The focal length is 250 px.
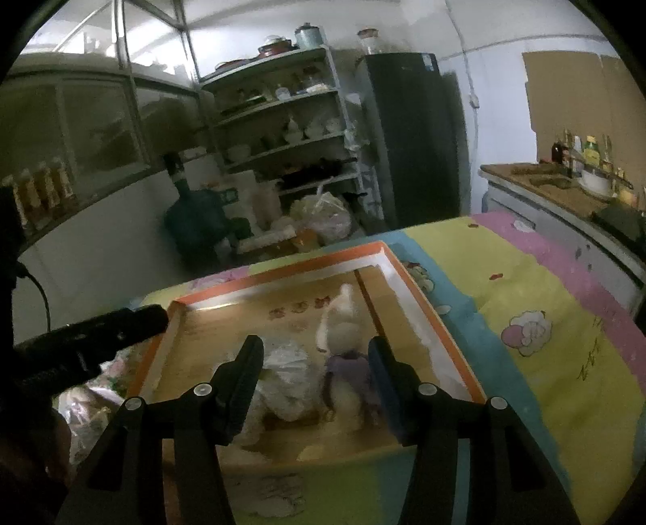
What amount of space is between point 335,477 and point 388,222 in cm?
206.5

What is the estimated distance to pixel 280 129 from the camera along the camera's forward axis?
1.77 metres

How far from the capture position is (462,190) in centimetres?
175.8

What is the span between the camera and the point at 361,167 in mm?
1861

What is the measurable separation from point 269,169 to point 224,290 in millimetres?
1868

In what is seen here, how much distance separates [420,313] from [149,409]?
0.21m

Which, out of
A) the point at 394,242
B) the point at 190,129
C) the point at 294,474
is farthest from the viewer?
the point at 190,129

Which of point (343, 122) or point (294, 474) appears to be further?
point (343, 122)

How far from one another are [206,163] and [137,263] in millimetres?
1045

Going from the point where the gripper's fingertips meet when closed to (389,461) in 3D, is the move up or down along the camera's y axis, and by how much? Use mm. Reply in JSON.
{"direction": "down", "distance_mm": 85}

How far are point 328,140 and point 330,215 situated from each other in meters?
1.21

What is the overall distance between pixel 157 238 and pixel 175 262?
137mm

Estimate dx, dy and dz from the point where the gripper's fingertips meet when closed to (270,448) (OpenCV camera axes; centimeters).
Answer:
(-3.6, 9.1, 2.1)

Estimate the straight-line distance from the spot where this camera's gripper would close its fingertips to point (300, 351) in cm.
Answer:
8.1

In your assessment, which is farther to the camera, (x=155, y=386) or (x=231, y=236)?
(x=231, y=236)

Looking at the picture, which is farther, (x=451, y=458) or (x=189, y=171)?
(x=189, y=171)

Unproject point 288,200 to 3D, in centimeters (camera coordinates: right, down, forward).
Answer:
(-23.4, -59.0, 188.3)

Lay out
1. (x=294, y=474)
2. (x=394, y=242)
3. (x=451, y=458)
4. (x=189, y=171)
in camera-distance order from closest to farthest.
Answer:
(x=451, y=458)
(x=294, y=474)
(x=394, y=242)
(x=189, y=171)

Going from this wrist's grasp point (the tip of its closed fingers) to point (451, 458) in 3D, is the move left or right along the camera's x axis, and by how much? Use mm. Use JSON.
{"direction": "right", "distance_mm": 33}

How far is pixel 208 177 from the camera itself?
4.797ft

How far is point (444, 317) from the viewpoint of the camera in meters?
0.21

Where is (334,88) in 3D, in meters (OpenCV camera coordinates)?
(0.118, -1.340, 1.409)

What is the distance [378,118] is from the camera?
4.700ft

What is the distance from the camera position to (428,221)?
1.86 metres

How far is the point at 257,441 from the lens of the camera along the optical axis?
0.501 feet

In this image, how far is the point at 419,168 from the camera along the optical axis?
63.53 inches

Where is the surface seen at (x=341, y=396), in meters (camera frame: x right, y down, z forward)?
(0.013, 0.070, 0.133)
